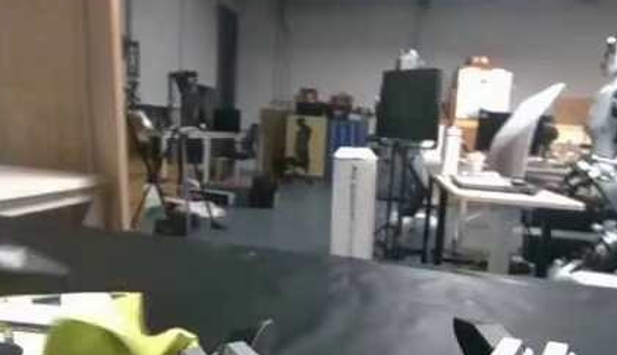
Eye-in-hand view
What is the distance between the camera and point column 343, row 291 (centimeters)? Around 52.0 cm.
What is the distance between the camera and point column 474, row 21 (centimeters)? Around 732.2 cm.
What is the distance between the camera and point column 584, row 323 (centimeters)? Around 45.4 cm.
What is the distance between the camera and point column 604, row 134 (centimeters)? Around 250.8 cm.
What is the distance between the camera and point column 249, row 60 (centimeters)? Around 802.8 cm.
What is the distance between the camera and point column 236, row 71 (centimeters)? Around 810.6 cm.
